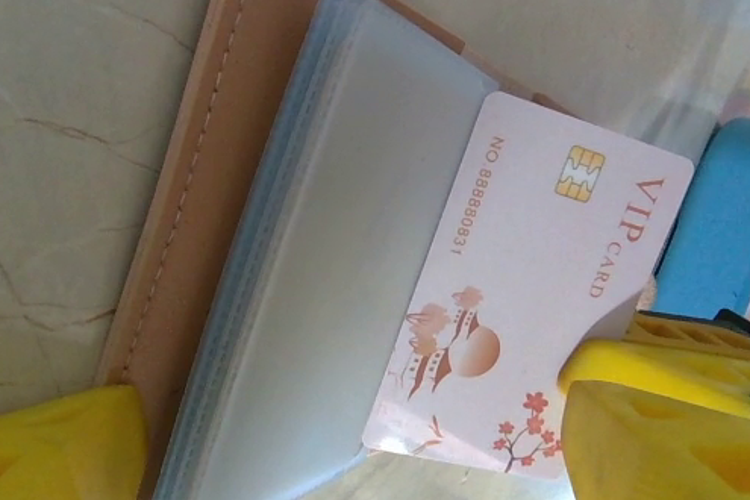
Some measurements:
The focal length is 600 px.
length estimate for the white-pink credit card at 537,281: 86 millimetres
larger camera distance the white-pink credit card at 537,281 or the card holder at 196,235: The white-pink credit card
